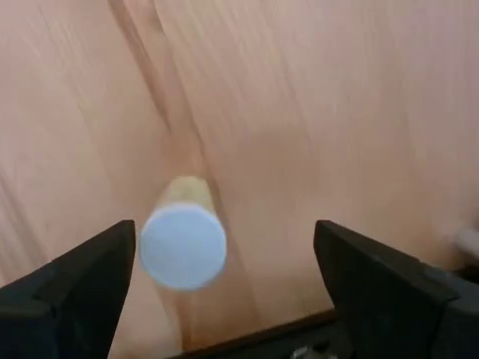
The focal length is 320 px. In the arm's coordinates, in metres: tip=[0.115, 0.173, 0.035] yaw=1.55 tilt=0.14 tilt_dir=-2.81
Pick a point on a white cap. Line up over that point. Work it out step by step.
White cap: at (184, 244)
Going straight down, the gripper lands at: (231, 198)
Error right in the picture ≈ -0.015 m
Error up in the picture ≈ 0.003 m
Picture right, in the arm's axes = (cos(yaw), sin(yaw)) = (cos(1.55), sin(1.55)) = (0.021, 1.000)
Picture up, in the arm's axes = (-sin(yaw), cos(yaw)) = (-1.000, 0.021)
Move = error right × picture right + error up × picture up = -0.015 × (0.021, 1.000) + 0.003 × (-1.000, 0.021) = (-0.003, -0.015) m
Goal = tip + move = (0.115, 0.173) + (-0.003, -0.015) = (0.112, 0.158) m
Length of the move = √((-0.003)² + (-0.015)²) = 0.015 m
Lined up before the move (within 0.02 m)? 0.015 < 0.02, so yes
